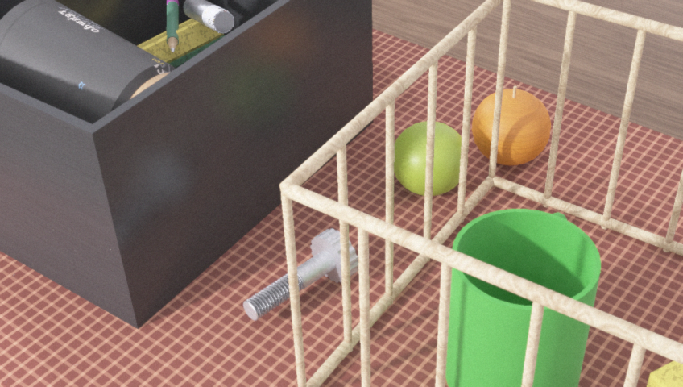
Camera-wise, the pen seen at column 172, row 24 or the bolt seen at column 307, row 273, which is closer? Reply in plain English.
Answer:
The bolt, I think.
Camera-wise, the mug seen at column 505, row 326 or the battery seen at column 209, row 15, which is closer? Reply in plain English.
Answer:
The mug, I think.
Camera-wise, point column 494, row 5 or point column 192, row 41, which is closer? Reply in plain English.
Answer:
Point column 494, row 5, I think.
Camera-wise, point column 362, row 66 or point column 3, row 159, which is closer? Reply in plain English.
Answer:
Point column 3, row 159, I think.
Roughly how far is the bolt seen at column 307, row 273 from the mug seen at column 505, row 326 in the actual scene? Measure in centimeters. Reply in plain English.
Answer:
Roughly 17.7 centimeters in a straight line.
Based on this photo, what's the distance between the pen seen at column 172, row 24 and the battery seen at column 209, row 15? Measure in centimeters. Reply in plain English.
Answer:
Estimated: 4.9 centimeters.
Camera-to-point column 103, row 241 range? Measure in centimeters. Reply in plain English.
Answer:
Estimated at 64.3 centimeters.
